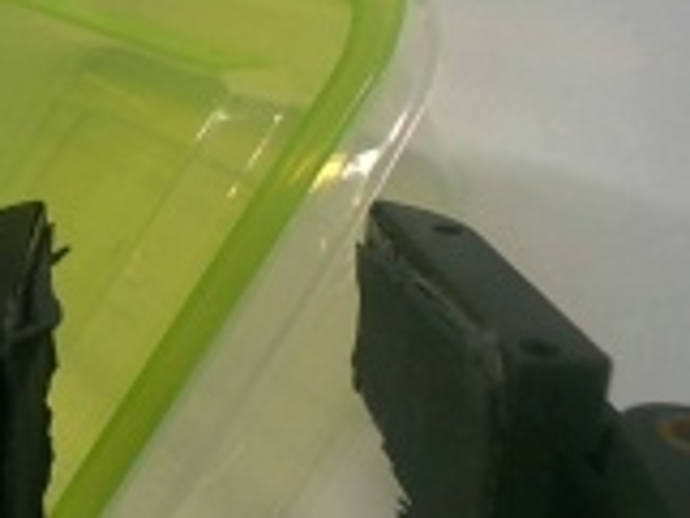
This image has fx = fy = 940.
Q: What's the camera's distance to point column 195, row 344?
A: It's about 12.1 centimetres away.
Q: Work out which of point column 520, row 473 and point column 349, row 447 is closer to the camera.
A: The closer one is point column 520, row 473.
Q: What's the depth of point column 589, row 451 in this frame?
A: 7.8 centimetres from the camera.
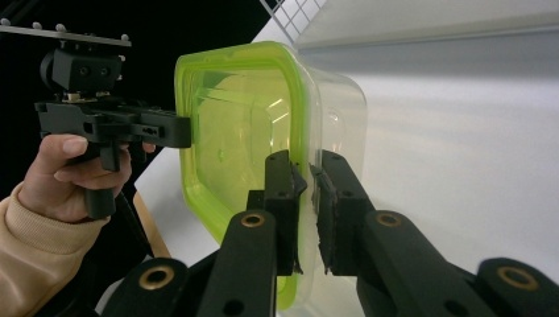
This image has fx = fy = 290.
Q: What's the camera's distance to point column 327, row 70?
A: It's about 32.4 centimetres away.
Q: Work out which of point column 528, row 102 and point column 388, row 122 is closer to the camera.
A: The closer one is point column 528, row 102.
Q: What's the depth of point column 150, row 213 in this frame?
A: 39.4 centimetres from the camera.
